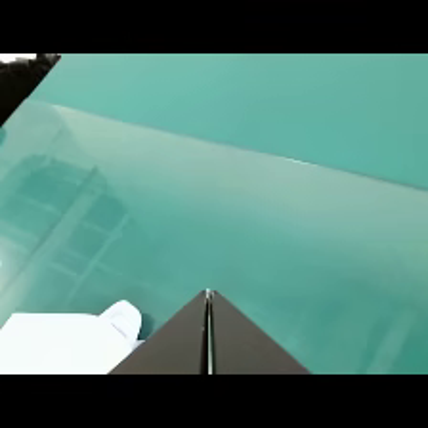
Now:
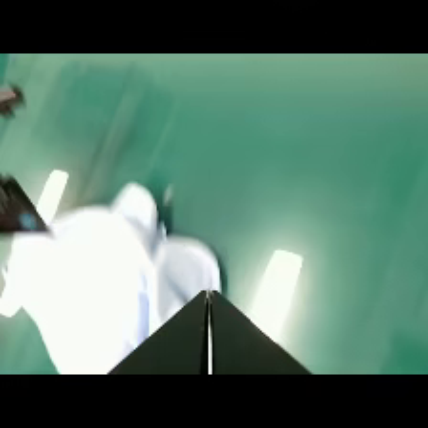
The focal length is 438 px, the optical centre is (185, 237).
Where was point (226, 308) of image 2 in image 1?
on the gripper
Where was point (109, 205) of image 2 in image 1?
[103, 312]
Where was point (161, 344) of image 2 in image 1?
on the gripper
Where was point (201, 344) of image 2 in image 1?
on the gripper
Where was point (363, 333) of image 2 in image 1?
out of view
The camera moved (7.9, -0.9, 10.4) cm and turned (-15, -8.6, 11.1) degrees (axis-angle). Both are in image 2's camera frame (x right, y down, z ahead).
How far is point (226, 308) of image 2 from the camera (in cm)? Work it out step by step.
Match in image 1: it moves with the camera, so can't triangulate
Estimated depth ≈ 15.0 cm
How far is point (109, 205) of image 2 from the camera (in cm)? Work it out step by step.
Match in image 1: (103, 312)
Lens distortion: small
Corrected for the turn = (103, 312) rotated by (15, 8.6, -11.1) degrees = (175, 204)
Disparity in x = 175 − 109 = 66 px
Pixels from centre = 175 − 185 = -10 px
Depth = (focal length × move right − pixels from centre × move ahead) / disparity = (438 × 7.9 − (-10) × 10.4) / 66 = (3460.2 − (-104)) / 66 = 3564.2 / 66 = 54.0 cm
